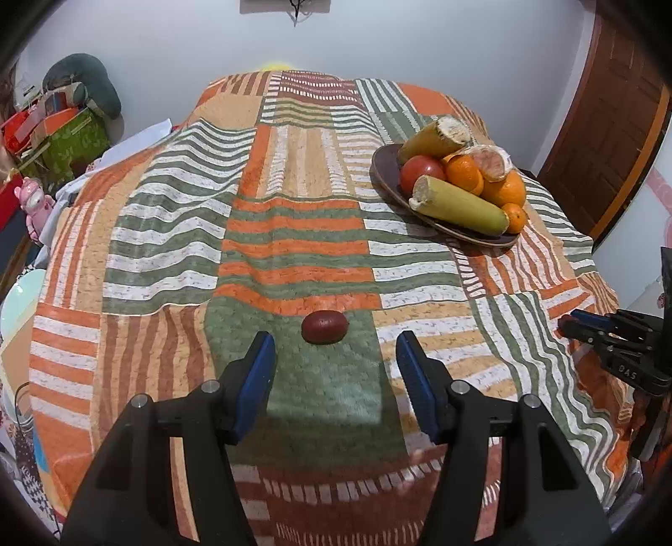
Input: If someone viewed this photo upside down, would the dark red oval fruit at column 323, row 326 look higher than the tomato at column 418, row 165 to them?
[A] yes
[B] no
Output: A
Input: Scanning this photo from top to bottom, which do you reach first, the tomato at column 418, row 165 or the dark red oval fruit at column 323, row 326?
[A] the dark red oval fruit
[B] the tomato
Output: B
